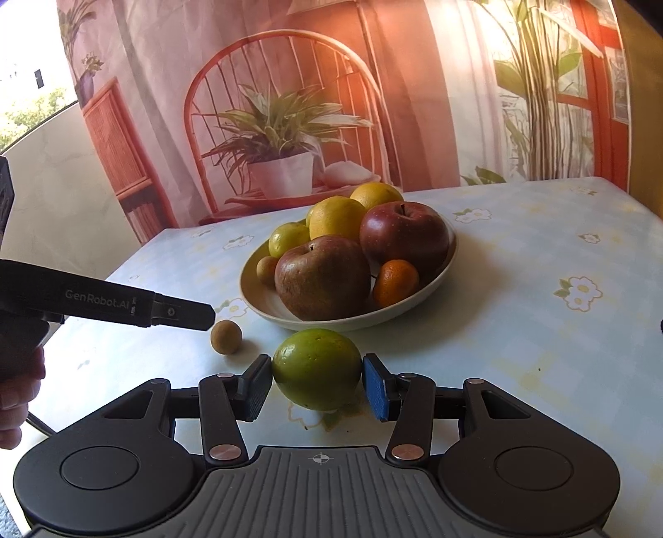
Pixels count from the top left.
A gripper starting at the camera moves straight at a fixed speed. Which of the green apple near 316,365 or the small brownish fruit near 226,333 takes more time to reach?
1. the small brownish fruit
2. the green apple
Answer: 1
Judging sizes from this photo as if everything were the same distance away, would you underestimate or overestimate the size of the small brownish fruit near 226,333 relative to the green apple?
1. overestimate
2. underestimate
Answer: 2
